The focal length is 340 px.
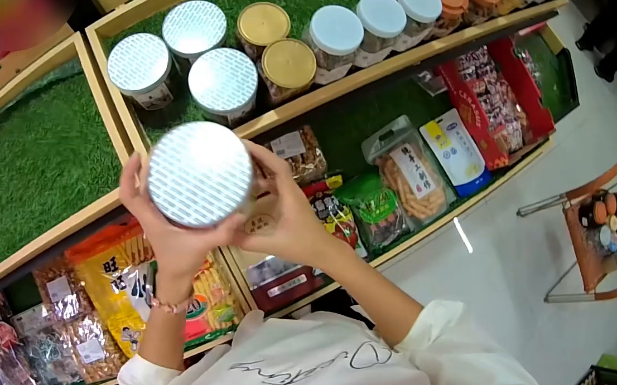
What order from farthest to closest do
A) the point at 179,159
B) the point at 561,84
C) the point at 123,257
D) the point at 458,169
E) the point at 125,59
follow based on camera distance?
1. the point at 561,84
2. the point at 458,169
3. the point at 123,257
4. the point at 125,59
5. the point at 179,159

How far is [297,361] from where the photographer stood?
31.5 centimetres

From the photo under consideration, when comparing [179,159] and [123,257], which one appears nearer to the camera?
[179,159]

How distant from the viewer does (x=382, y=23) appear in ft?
1.407

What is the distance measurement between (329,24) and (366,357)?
1.304ft

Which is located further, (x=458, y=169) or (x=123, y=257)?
(x=458, y=169)

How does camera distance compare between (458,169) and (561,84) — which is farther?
(561,84)

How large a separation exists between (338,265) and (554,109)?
4.556ft

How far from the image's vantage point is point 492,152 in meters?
0.935

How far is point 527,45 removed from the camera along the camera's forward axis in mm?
1118

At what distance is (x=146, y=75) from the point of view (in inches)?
17.13

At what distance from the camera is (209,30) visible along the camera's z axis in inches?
17.77

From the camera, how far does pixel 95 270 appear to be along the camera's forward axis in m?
0.733

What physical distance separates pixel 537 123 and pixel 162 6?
1174mm

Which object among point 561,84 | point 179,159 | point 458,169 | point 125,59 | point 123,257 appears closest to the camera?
point 179,159

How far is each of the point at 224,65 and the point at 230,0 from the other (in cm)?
20.8

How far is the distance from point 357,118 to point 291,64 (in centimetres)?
57.5

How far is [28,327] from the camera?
74.6 cm

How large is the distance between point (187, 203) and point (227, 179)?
0.137ft

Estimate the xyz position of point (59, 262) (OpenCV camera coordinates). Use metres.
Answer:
(-0.690, 0.196, 0.759)

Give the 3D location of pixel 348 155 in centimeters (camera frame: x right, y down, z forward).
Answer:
(11.5, -10.4, 95.9)

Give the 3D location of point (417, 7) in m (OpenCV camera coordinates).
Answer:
(0.173, -0.273, 0.439)

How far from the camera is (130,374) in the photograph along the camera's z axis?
0.346 metres
